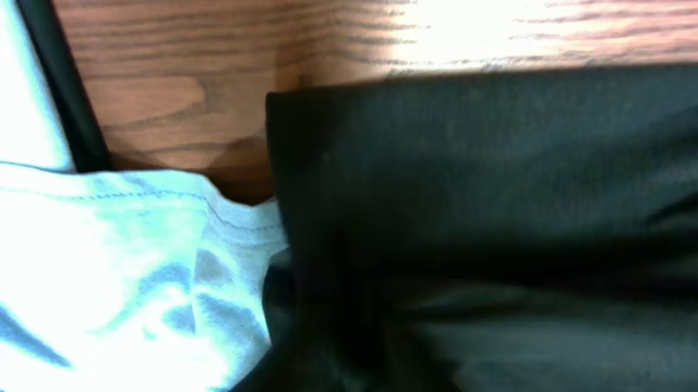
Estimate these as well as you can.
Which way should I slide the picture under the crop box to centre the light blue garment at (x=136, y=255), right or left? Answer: right
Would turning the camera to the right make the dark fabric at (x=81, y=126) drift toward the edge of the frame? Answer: yes
